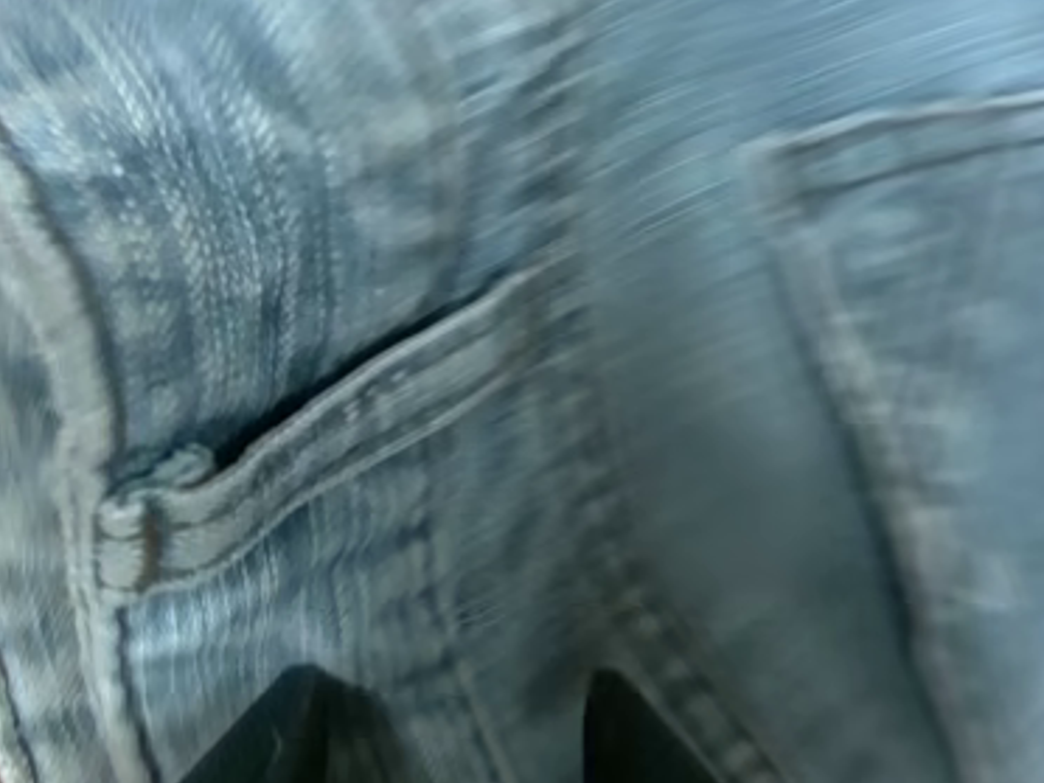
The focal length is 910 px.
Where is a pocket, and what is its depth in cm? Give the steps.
Position in the image: (195, 512)
Edges: (97, 566), (526, 328)
Size in pixels = sqrt((526 - 97)**2 + (566 - 328)**2) = 491 px
Physical size ~ 7.2 cm
Distance = focal length * physical size / size in pixels = 910 * 7.2 / 491 = 13.3 cm
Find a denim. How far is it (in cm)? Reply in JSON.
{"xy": [545, 282], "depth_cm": 14.8}
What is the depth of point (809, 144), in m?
0.174
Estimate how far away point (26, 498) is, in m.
0.119
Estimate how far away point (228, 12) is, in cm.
12.7
